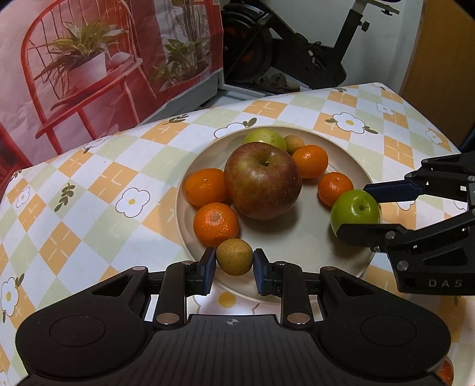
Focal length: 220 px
If a second camera were placed far out along the first camera's view direction, facing back at it, which object would it see as closer, the green apple seen at (267, 136) or the small tan-yellow fruit seen at (233, 252)?
Answer: the green apple
Of the statements the green apple seen at (267, 136) is nearer or the small tan-yellow fruit seen at (233, 252) is nearer, regarding closeness to the lens, which one holds?
Answer: the small tan-yellow fruit is nearer
